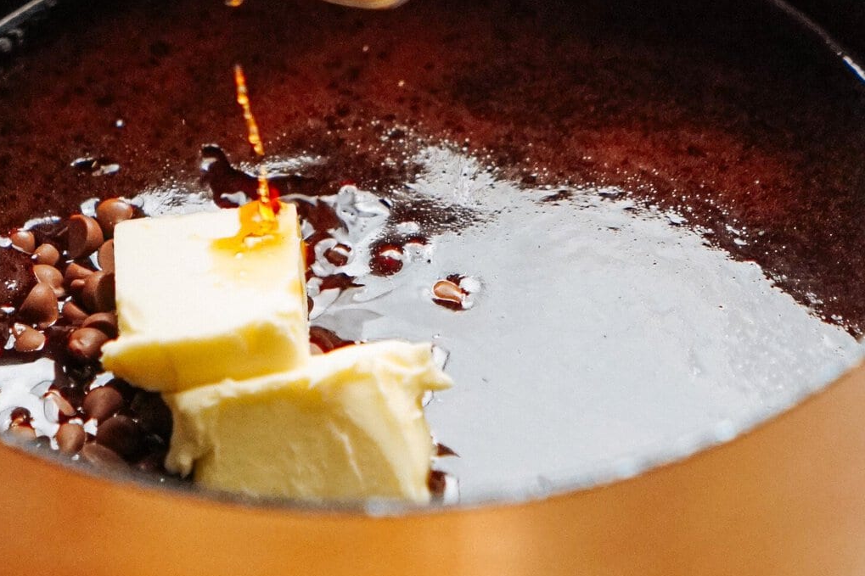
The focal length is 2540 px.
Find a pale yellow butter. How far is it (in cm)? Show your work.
Position in the image: (316, 427)
Opposite edges: (169, 449), (450, 382)
Span in pixels = sqrt((450 - 169)**2 + (449 - 382)**2) = 289 px
True span ~ 4.2 cm
Distance = focal length * true span / span in pixels = 2540 * 4.2 / 289 = 36.9 cm
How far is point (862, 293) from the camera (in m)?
0.429
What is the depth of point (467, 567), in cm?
28.5
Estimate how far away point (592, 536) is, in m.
0.287
